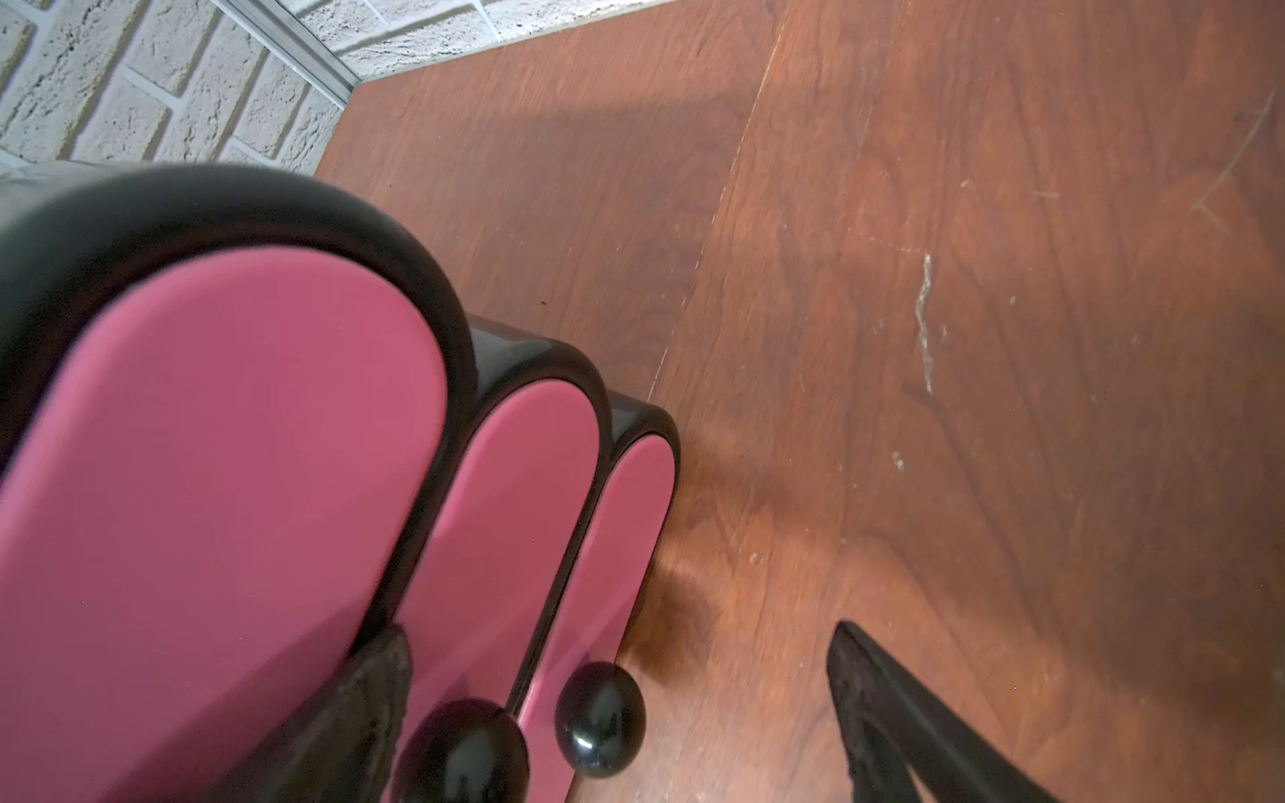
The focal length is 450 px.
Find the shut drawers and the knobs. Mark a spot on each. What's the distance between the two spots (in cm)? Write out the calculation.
Shut drawers: pixel (207, 451), depth ≈ 5.9 cm
Knobs: pixel (602, 721), depth ≈ 13.8 cm
Gap in the image plane ≈ 9.9 cm
Depth gap = 13.8 - 5.9 = 7.9 cm
Distance = √(gap in the image plane² + depth gap²) = √(9.9² + 7.9²) = 12.7 cm
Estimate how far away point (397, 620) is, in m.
0.089
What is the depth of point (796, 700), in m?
0.152
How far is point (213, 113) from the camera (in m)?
0.491
